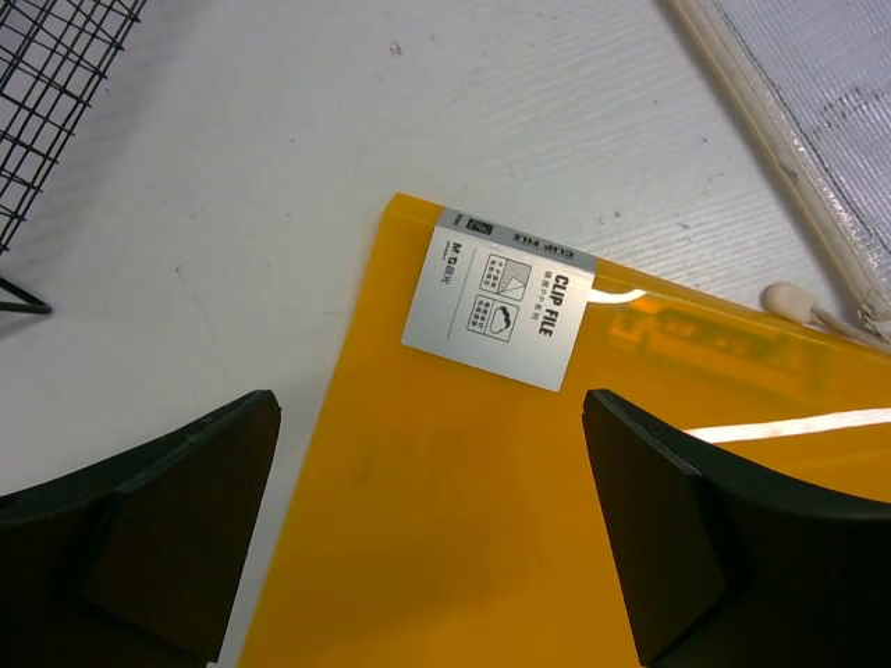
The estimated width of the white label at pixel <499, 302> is 7 cm.
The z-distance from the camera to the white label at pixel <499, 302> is 23 cm.
